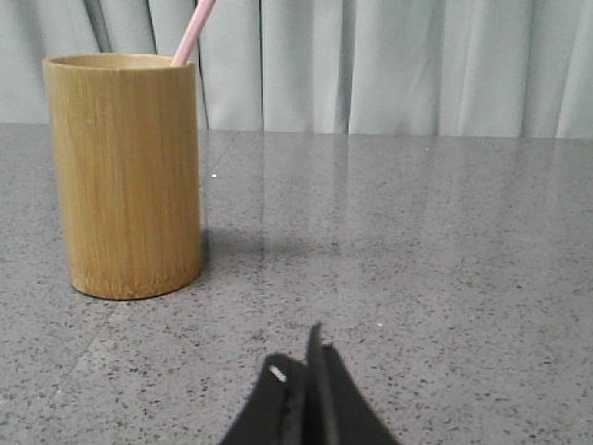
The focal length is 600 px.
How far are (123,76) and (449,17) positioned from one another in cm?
50.8

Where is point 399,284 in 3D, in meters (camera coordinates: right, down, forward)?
(0.064, 0.039, 0.376)

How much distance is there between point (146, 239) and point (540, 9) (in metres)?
0.57

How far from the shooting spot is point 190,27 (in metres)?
0.33

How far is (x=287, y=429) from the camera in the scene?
0.08m

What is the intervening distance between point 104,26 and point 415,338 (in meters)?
0.59

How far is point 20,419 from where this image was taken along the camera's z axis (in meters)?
0.25

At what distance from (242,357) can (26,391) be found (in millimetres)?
99

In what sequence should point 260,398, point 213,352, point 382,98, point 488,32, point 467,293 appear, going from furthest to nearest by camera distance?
point 382,98, point 488,32, point 467,293, point 213,352, point 260,398

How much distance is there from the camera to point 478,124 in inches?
29.44

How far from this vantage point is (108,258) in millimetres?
340

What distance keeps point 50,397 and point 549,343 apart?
0.24m

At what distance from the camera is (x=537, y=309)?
34.9 centimetres

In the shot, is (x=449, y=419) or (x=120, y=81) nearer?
(x=449, y=419)

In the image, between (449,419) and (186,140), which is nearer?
(449,419)

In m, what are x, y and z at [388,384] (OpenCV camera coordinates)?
(0.042, 0.075, 0.279)

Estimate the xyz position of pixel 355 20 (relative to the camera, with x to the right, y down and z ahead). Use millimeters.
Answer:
(69, -237, 716)

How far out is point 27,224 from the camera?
46.4cm

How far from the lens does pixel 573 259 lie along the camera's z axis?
1.356 ft

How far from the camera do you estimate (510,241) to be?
0.44 m

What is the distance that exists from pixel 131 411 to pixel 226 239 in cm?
19.5

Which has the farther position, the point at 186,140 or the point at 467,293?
the point at 467,293

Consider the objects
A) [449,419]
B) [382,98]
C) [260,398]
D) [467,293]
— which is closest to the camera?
[260,398]
